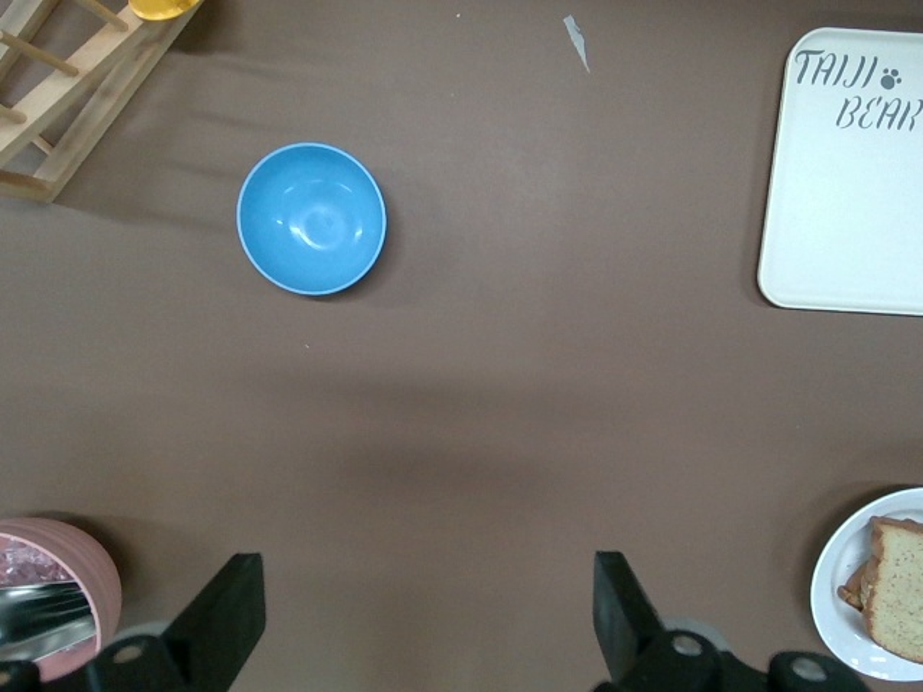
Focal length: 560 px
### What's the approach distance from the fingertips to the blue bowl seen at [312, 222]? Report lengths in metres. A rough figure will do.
0.39 metres

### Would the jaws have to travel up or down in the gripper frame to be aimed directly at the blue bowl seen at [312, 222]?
up

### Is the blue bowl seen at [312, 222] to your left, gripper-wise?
yes

